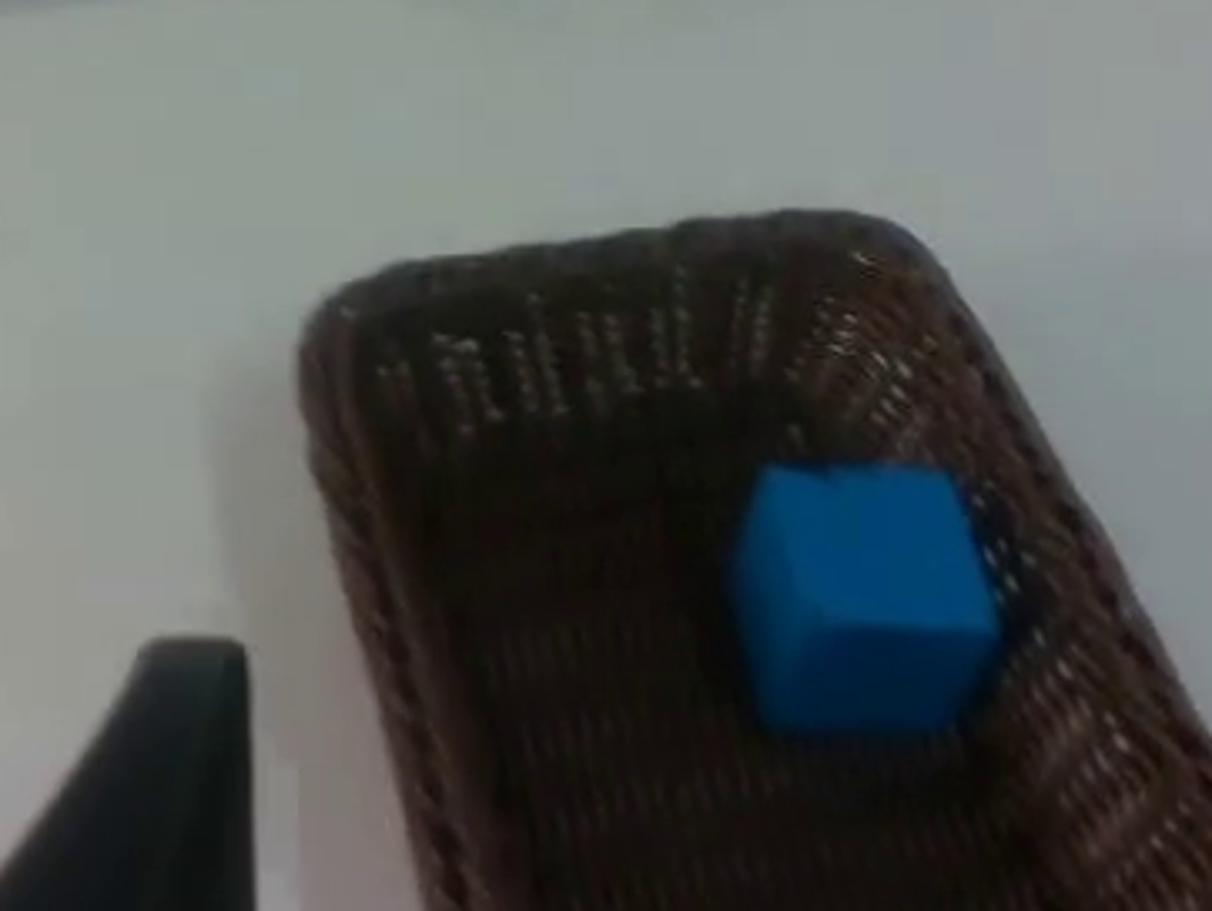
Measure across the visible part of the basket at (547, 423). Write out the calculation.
Physical size ≈ 19.0 cm
Edge pixels: (376, 691), (1121, 582)
Size in the image = √((1121 - 376)² + (691 - 582)²) = 753 px
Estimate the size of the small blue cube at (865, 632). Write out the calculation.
Physical size ≈ 6.9 cm
Edge pixels: (865, 467), (865, 731)
Size in the image = 731 - 467 = 264 px
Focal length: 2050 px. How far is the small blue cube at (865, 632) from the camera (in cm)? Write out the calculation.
Depth = focal length · physical size / size in the image = 2050 · 6.9 / 264 = 53.6 cm
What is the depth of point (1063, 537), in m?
0.53
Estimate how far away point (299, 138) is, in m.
0.72
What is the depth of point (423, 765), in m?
0.48
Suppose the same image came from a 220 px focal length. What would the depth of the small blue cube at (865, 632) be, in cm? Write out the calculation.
Depth = focal length · physical size / size in the image = 220 · 6.9 / 264 = 5.8 cm
